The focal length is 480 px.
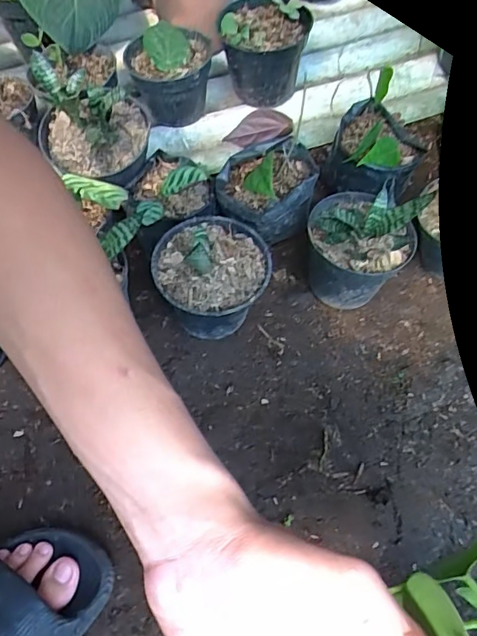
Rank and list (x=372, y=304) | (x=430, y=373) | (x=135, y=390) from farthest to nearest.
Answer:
(x=372, y=304) > (x=430, y=373) > (x=135, y=390)

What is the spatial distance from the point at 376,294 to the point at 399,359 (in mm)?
92

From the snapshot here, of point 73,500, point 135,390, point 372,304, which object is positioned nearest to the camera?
point 135,390

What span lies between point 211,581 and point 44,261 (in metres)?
0.16

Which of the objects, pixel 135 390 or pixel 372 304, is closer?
pixel 135 390

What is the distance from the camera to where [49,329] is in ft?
0.71

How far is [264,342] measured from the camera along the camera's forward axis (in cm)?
57.9

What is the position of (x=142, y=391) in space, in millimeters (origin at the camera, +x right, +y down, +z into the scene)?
(-43, 33, 215)

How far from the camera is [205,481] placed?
211mm

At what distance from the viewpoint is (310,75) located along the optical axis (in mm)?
780

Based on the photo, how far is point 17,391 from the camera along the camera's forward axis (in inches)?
21.26

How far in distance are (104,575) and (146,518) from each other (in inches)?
11.04

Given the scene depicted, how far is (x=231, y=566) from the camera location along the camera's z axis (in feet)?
0.64

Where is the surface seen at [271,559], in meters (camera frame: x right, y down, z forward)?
(0.013, 0.097, 0.193)

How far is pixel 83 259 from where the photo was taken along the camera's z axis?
23.0cm

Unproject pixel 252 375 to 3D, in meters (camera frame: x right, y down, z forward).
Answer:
(0.016, 0.067, 0.558)

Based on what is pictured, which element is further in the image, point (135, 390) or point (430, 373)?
point (430, 373)

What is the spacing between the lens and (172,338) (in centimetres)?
57.7

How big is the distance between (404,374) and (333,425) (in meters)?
0.10

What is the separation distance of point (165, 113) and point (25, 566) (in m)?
0.58

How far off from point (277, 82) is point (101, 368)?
60.6cm

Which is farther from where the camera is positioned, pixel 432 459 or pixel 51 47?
pixel 51 47

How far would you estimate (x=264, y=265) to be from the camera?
519 millimetres
